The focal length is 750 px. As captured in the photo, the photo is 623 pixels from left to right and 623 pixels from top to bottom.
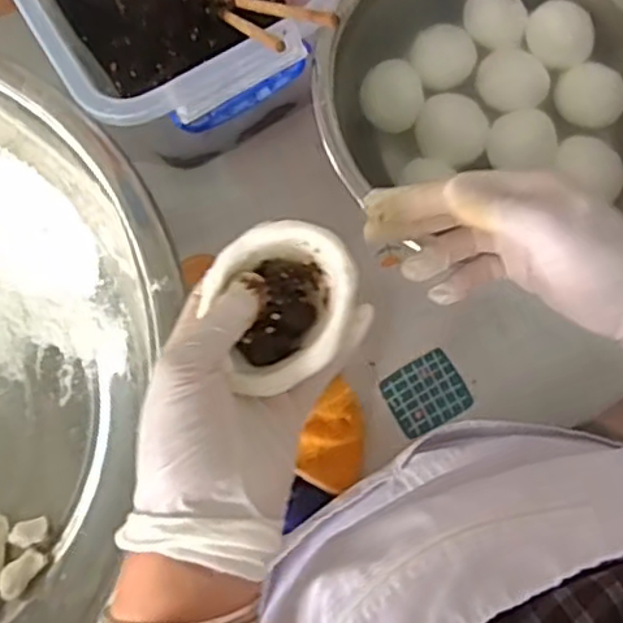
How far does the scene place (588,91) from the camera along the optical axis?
54.2 cm

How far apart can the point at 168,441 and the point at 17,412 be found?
1.092ft

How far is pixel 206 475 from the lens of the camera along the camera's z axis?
0.309m

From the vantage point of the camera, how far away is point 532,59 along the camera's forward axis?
21.27 inches

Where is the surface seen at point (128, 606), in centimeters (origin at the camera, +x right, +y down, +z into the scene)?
(-6.5, 10.3, 30.8)

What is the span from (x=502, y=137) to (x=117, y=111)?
277mm

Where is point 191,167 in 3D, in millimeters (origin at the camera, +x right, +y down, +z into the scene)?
(-96, -122, 613)

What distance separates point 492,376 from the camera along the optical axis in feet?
1.858

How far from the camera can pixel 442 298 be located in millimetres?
386

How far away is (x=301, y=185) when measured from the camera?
1.944ft

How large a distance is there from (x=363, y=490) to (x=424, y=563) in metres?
0.192

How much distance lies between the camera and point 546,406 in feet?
1.813

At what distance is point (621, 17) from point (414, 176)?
0.661 feet

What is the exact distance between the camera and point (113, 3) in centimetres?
57.8

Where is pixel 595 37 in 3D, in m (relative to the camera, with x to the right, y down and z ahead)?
(0.229, -0.221, 0.555)

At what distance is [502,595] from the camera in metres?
0.227
